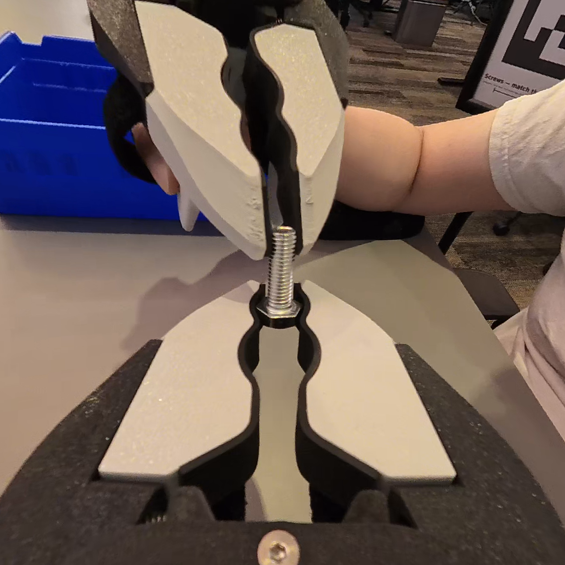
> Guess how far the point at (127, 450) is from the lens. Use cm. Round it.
6
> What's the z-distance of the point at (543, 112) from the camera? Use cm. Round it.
31
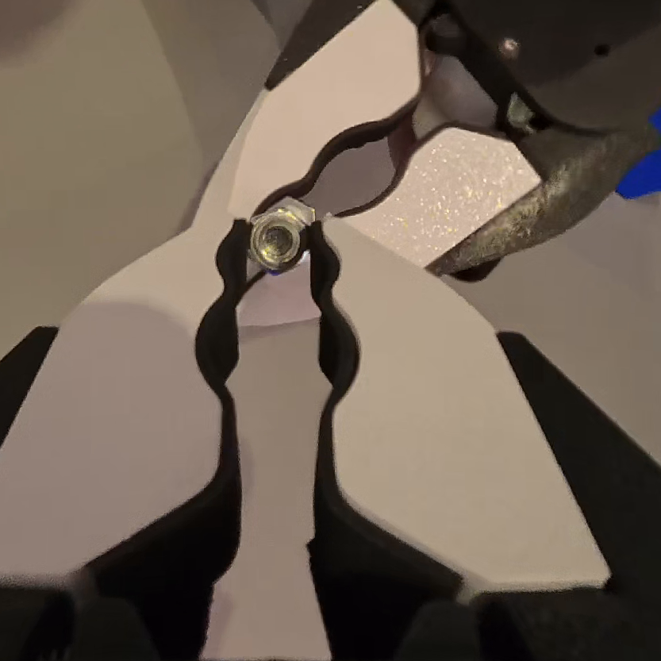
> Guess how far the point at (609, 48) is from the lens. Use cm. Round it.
16
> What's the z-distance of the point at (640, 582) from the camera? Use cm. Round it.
7
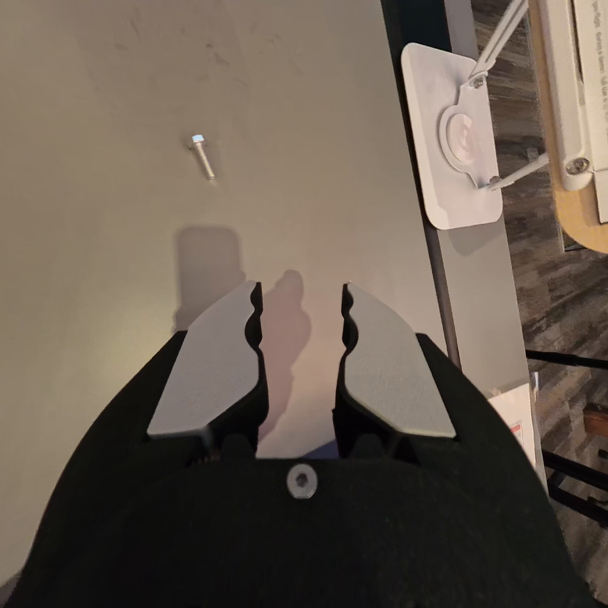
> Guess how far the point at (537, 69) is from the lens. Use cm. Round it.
20
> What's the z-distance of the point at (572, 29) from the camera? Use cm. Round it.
19
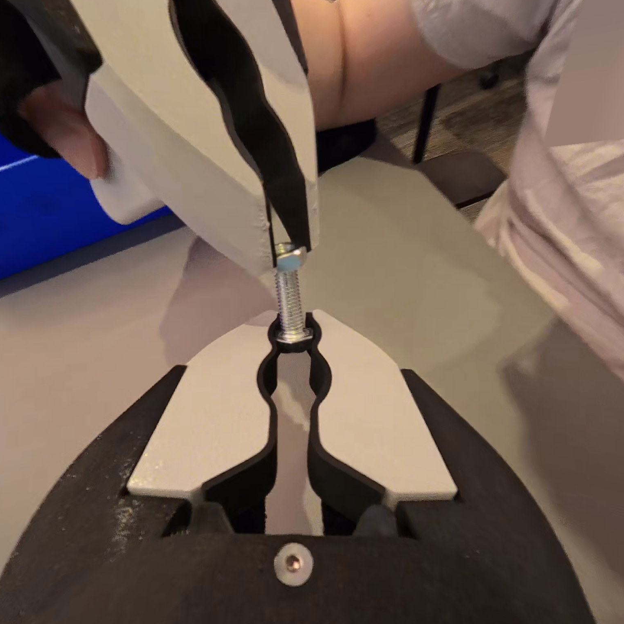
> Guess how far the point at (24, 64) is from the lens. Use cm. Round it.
8
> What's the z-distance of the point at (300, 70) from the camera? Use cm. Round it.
11
